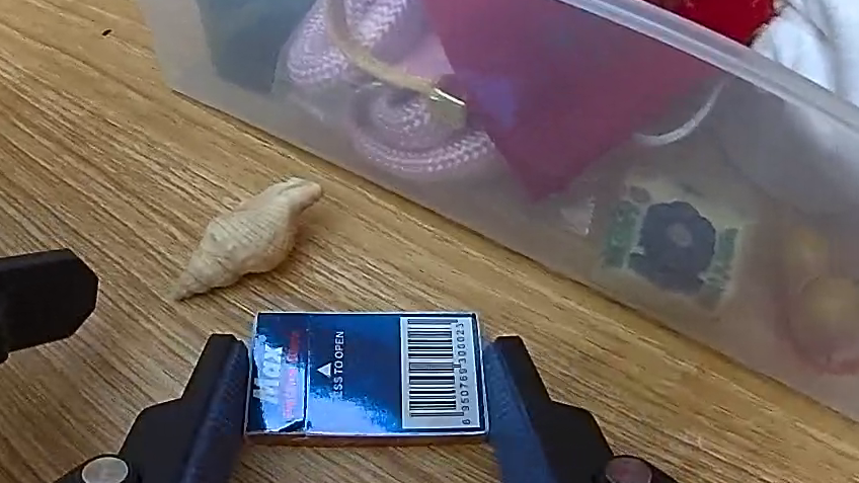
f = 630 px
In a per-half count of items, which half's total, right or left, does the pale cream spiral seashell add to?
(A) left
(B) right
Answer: (A) left
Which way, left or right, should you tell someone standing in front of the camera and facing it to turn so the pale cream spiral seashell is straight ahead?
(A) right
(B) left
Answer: (A) right
